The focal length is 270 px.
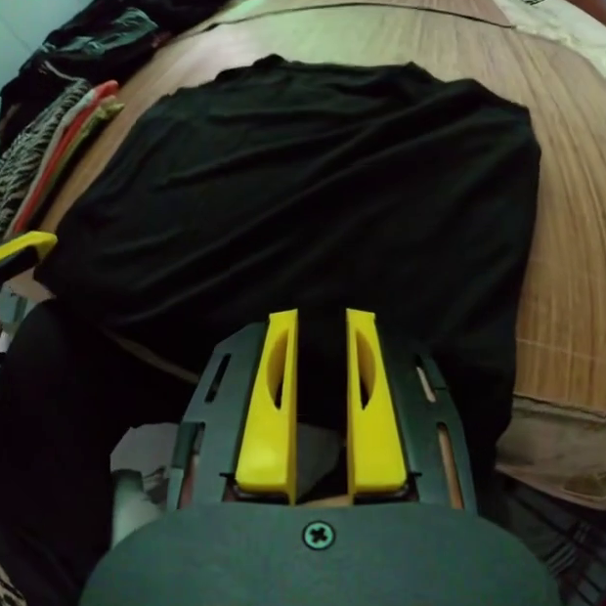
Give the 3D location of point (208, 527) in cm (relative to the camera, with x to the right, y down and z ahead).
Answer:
(-2.1, 4.6, 4.2)

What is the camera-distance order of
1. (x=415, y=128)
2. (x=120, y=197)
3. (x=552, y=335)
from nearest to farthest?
(x=552, y=335)
(x=415, y=128)
(x=120, y=197)

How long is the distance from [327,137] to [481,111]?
19.0 centimetres

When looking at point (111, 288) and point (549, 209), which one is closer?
point (549, 209)

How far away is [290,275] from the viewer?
221mm

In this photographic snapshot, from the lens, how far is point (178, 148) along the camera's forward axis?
339 mm

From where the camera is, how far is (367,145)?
0.252m

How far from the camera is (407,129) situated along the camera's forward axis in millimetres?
247

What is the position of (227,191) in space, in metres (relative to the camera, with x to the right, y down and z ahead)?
(-0.082, -0.120, 0.275)

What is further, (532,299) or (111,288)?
(111,288)

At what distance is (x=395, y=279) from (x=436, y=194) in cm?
9.2

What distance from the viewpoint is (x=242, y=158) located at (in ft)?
0.939

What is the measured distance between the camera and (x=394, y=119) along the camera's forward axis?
9.94 inches

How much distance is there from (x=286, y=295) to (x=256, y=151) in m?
0.184

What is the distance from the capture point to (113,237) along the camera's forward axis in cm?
30.7

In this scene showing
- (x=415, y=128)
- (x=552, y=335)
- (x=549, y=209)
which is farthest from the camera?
(x=415, y=128)

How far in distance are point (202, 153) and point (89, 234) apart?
20.0cm

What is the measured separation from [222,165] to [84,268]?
23.1cm

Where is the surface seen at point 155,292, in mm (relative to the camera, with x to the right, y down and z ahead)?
(-149, -13, 254)

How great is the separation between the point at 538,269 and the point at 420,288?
0.115m

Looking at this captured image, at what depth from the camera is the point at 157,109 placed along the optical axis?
40.7 centimetres

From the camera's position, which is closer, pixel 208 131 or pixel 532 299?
pixel 532 299

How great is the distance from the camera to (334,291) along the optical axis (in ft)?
0.679
